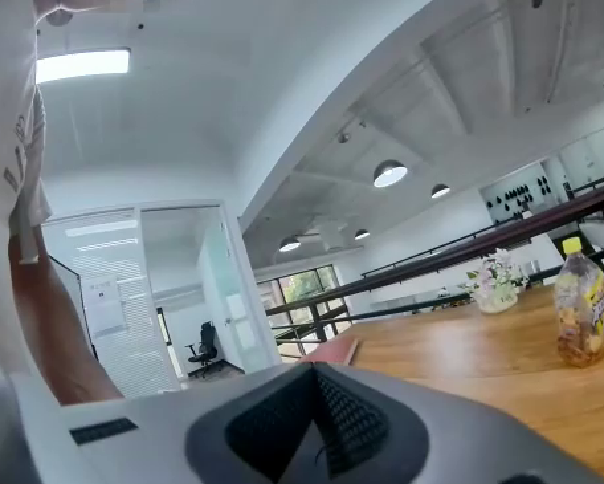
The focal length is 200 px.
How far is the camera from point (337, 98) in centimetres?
122.0

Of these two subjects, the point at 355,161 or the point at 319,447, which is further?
the point at 355,161

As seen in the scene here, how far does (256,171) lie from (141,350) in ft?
6.658

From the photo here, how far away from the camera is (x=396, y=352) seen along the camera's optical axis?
50.9 cm

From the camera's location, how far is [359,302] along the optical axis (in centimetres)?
641.6

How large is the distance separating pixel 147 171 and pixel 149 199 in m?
0.388

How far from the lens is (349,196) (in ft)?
18.638

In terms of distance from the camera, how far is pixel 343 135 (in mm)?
2823

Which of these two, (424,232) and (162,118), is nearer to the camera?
(162,118)

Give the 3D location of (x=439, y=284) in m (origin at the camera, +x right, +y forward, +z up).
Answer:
(4.008, 4.985, -1.165)

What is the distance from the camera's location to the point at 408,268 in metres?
0.960

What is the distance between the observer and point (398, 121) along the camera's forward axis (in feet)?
11.422

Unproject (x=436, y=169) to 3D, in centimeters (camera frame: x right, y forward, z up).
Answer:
(380.8, 496.6, 220.7)

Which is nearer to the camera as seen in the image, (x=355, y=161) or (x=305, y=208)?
(x=355, y=161)

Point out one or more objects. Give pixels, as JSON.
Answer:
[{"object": "clear plastic bottle", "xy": [583, 309]}, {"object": "wooden table", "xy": [529, 383]}]

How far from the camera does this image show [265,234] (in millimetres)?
5541

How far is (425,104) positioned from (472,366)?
4517 mm

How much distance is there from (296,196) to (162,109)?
11.247 ft
